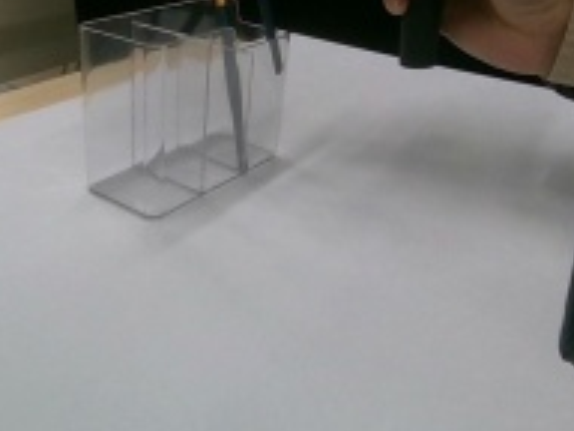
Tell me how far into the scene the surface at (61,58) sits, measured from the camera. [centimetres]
About 192.9 centimetres

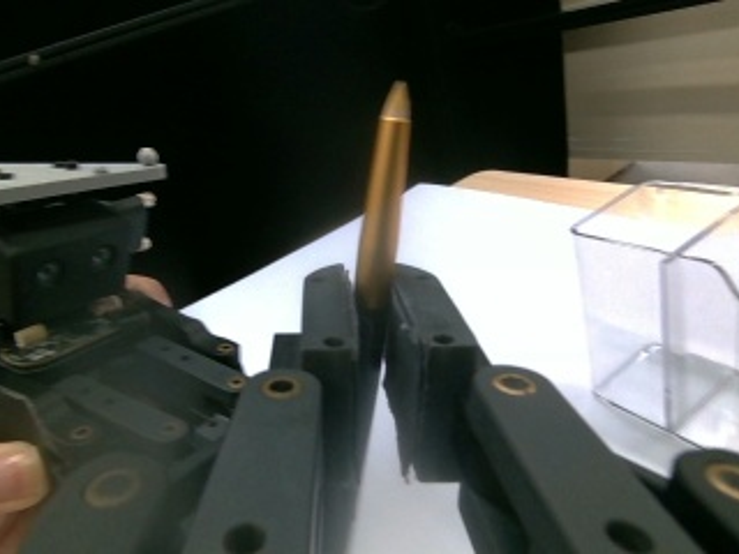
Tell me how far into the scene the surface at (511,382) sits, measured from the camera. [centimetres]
About 7.5 centimetres

